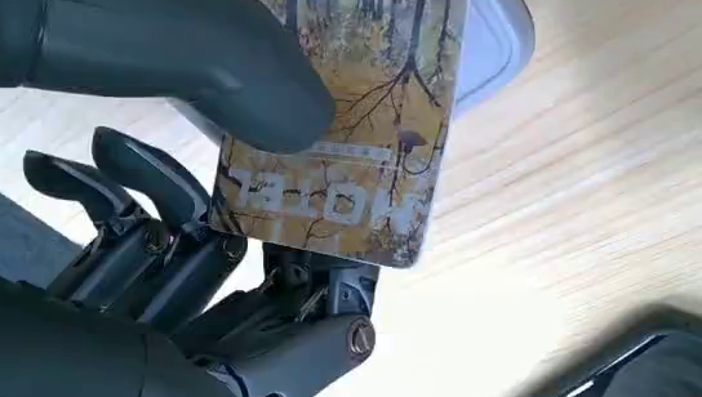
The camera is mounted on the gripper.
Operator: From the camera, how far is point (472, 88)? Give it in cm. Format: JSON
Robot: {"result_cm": 15.3}
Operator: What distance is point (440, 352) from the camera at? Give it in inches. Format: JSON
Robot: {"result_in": 11.4}
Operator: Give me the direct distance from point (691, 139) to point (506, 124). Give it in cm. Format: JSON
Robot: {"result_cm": 6.6}
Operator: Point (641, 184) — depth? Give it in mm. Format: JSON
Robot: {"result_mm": 215}
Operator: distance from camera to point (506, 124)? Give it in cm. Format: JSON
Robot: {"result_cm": 19.9}
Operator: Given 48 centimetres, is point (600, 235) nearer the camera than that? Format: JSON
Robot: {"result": true}
